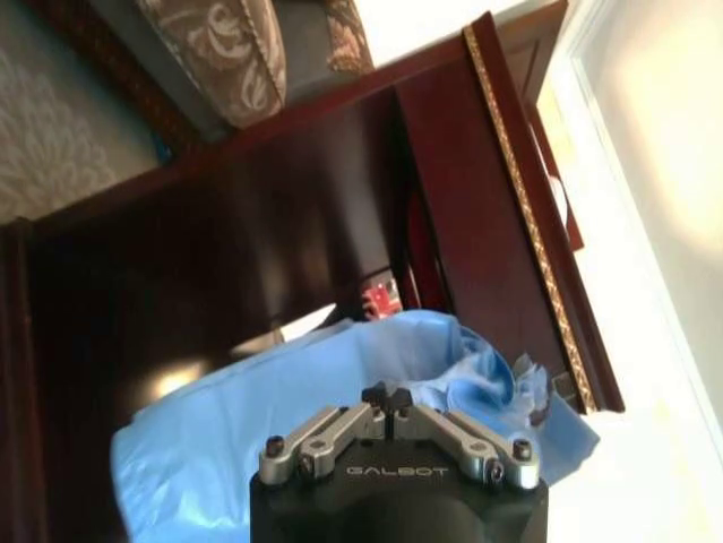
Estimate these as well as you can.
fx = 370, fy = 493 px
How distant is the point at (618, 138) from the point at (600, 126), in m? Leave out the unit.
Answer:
0.177
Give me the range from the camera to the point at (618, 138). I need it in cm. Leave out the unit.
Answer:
269.1
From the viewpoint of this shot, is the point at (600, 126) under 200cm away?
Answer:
no
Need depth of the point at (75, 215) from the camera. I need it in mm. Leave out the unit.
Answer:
564
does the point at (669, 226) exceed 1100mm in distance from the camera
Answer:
yes
